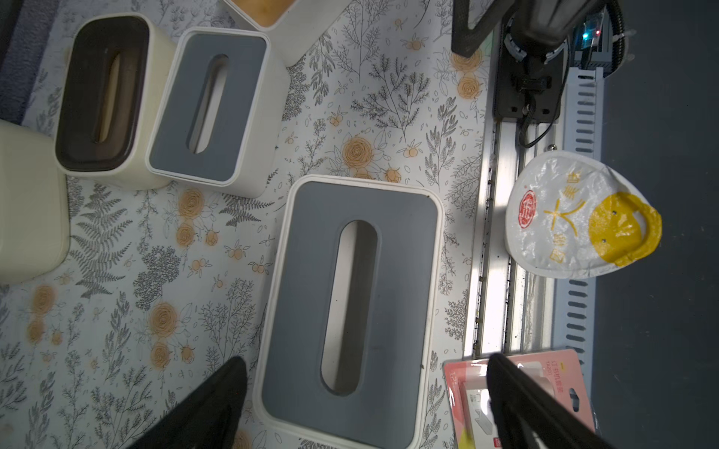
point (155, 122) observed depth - 301 millimetres
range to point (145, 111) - 297 millimetres
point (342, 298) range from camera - 190 millimetres
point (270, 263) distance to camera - 323 millimetres
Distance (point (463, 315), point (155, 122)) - 418 millimetres
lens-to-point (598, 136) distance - 291 millimetres
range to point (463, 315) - 286 millimetres
